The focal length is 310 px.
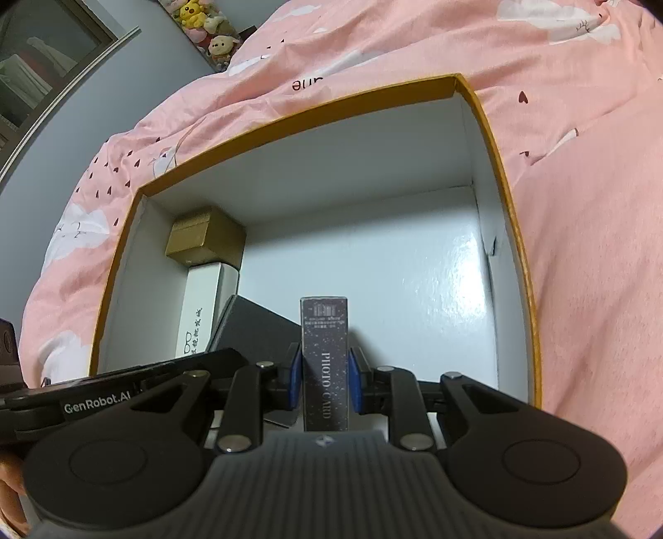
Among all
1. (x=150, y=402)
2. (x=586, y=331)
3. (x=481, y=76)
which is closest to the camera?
(x=150, y=402)

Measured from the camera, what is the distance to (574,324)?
0.375 feet

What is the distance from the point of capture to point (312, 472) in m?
0.05

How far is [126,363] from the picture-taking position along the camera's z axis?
0.23 metres

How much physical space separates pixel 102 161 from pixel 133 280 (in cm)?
38.6

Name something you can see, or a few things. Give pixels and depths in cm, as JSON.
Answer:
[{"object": "dark photo card box", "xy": [325, 361], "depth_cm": 13.4}, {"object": "white box", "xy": [205, 307], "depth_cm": 28.0}, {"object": "grey box", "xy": [257, 331], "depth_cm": 20.4}]

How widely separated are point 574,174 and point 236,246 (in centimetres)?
30.2

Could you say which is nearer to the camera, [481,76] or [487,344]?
[487,344]

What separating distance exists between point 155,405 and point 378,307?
0.19 m

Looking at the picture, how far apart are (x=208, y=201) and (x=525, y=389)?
0.29 m

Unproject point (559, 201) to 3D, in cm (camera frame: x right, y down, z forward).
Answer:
(14.4, -4.8, 14.8)

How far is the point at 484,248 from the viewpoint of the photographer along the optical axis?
21.5 cm

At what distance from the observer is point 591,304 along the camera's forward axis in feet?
0.35

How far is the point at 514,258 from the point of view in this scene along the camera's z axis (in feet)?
0.37

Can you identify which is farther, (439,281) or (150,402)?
(439,281)

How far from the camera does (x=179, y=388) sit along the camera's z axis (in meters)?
0.08

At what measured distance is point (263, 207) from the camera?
11.34 inches

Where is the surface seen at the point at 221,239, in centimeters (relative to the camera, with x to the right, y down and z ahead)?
(-10.1, -3.9, 29.0)
